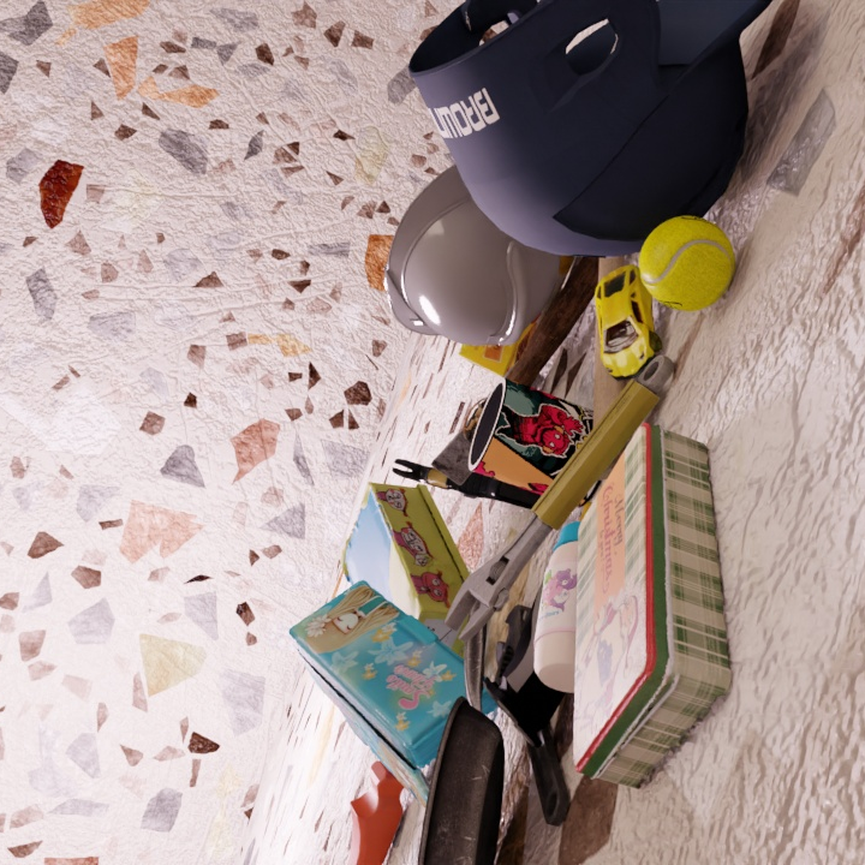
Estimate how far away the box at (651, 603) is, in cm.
66.3
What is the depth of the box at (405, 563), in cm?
117.7
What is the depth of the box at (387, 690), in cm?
103.1
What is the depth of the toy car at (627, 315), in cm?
88.2
